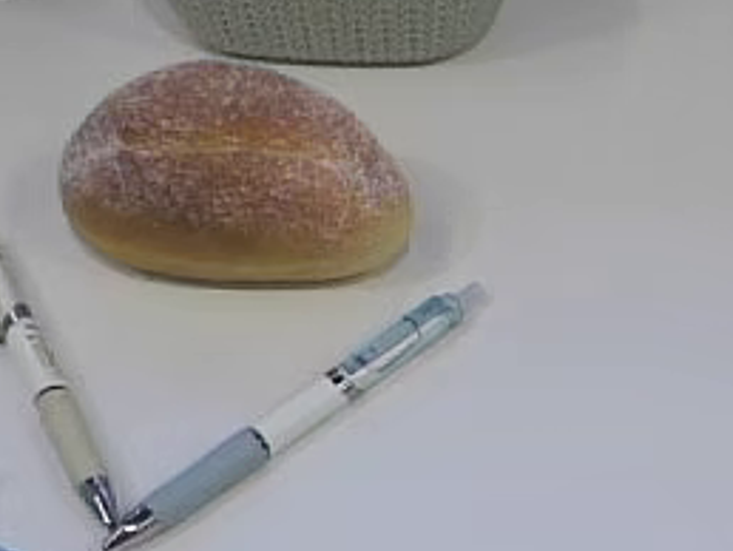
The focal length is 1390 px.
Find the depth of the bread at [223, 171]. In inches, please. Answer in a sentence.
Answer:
From the viewpoint of this photo, the bread at [223, 171] is 16.6 inches away.
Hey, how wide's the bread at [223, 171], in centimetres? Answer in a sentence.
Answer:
The real width of the bread at [223, 171] is roughly 6.8 centimetres.
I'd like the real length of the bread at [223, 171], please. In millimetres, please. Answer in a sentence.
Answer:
In real life, the bread at [223, 171] is about 108 millimetres long.
